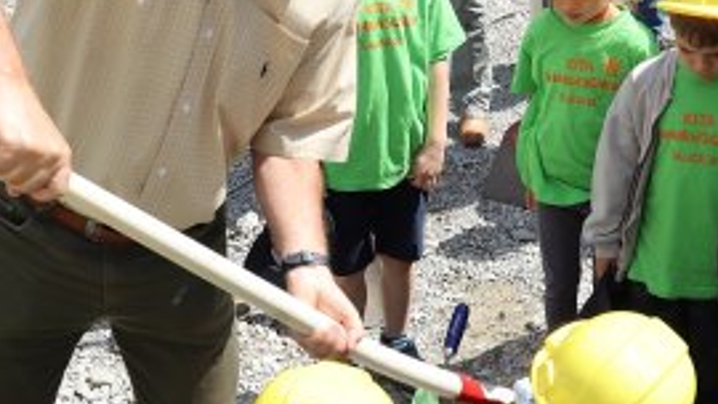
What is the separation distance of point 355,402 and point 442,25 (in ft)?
7.72

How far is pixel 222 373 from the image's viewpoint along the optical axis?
143 inches

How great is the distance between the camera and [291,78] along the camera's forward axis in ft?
11.2

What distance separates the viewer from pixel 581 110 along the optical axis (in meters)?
4.76

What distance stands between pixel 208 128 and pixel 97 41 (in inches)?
12.4

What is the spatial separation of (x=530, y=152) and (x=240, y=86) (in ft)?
5.77

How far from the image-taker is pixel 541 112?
4854 millimetres

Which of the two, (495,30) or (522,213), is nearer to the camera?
(522,213)

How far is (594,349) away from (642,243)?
60.2 inches

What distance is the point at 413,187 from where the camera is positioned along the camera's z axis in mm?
4996

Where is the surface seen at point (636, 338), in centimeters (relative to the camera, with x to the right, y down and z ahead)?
(52, 26, 301)

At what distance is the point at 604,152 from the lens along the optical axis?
4477mm

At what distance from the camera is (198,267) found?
2.95m

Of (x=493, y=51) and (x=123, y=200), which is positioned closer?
(x=123, y=200)

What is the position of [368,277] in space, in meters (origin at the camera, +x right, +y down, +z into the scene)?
(0.03, 0.25, 5.29)

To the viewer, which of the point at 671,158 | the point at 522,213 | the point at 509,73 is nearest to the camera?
the point at 671,158

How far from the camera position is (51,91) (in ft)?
10.6

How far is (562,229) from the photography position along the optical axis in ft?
16.1

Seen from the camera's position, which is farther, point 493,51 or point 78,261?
point 493,51

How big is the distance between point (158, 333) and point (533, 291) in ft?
7.77

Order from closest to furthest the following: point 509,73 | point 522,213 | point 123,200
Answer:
point 123,200, point 522,213, point 509,73

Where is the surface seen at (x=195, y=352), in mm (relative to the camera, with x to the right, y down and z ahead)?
(-368, 337, 3555)

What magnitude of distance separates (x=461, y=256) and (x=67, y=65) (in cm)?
289
